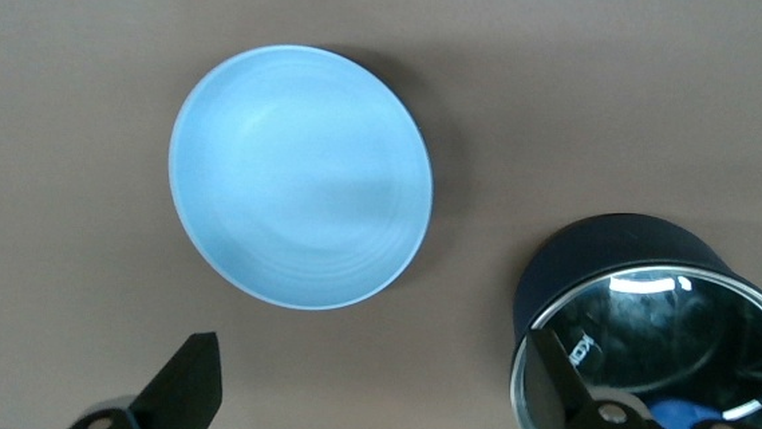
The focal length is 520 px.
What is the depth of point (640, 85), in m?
0.347
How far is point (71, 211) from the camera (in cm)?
44.5
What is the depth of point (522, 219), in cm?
38.5
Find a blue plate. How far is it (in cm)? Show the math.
Pixel: (301, 169)
Edges: (202, 80), (397, 275)
Span in pixels = sqrt((397 - 202)^2 + (275 - 80)^2) = 276 px
Real span ≈ 20.0 cm
Distance = focal length * real span / span in pixels = 520 * 20.0 / 276 = 37.7 cm
